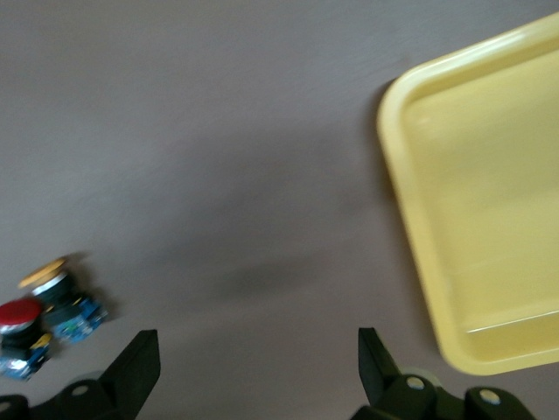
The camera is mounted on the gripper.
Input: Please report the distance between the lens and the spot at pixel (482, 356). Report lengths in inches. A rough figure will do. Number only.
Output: 11
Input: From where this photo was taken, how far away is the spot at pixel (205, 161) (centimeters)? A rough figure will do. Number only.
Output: 29
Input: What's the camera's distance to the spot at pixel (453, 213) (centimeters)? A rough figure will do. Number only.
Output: 28
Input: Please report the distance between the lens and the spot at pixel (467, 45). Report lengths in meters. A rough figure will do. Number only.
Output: 0.25
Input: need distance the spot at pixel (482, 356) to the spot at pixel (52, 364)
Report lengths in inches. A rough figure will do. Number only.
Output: 17
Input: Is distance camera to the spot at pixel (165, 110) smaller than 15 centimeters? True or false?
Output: false
